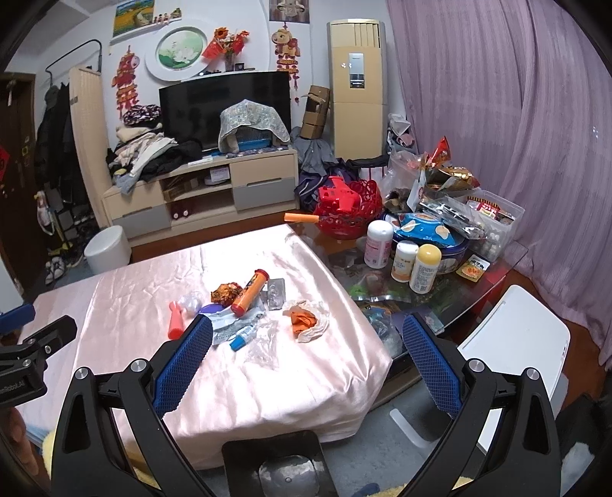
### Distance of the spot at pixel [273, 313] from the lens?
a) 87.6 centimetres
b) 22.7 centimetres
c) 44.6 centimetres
c

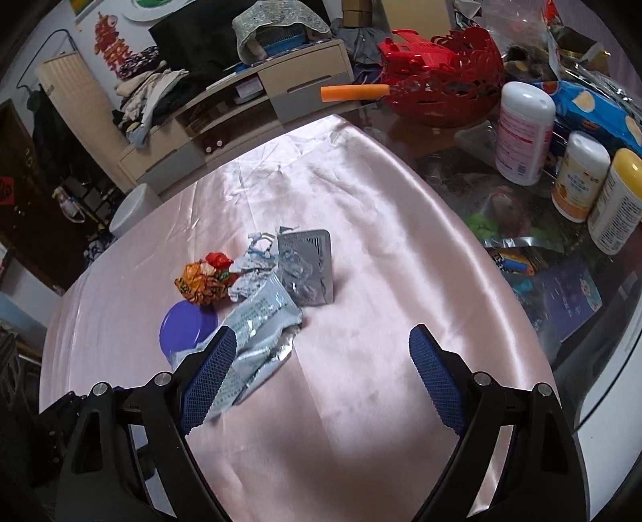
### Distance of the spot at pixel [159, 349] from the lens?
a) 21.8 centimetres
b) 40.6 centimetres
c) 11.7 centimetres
a

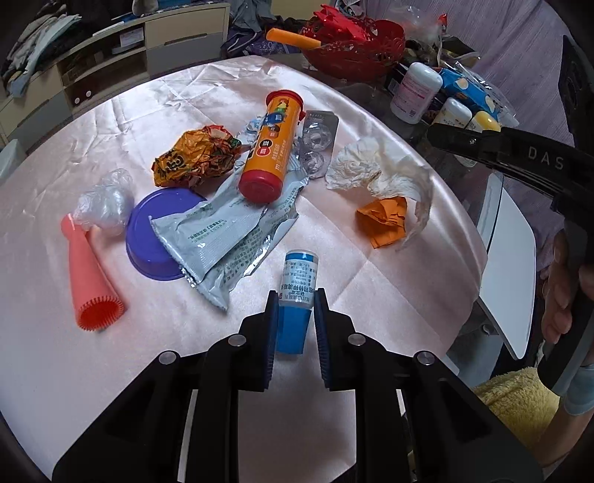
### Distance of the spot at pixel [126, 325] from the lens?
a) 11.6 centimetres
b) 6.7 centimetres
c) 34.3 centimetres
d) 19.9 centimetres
a

